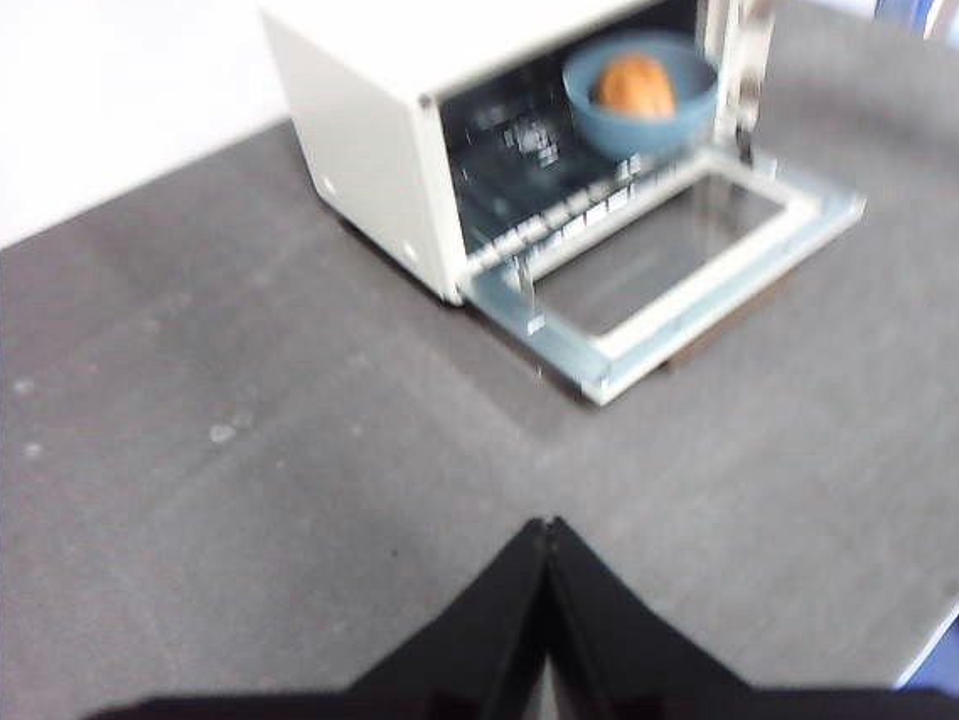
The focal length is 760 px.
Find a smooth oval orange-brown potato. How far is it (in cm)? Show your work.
Location: (631, 85)
Edge pixels: (597, 85), (669, 85)
Size in pixels = 669 - 597 = 72 px
Real size ≈ 5.9 cm
Distance from the camera = focal length × real size / size in pixels = 760 × 5.9 / 72 = 62.3 cm
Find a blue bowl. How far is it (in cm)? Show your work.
Location: (617, 135)
Edge pixels: (570, 104), (715, 80)
Size in pixels = √((715 - 570)² + (104 - 80)²) = 147 px
Real size ≈ 12.3 cm
Distance from the camera = focal length × real size / size in pixels = 760 × 12.3 / 147 = 63.6 cm
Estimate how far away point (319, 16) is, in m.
0.518
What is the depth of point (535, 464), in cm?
51.5
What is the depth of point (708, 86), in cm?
64.1
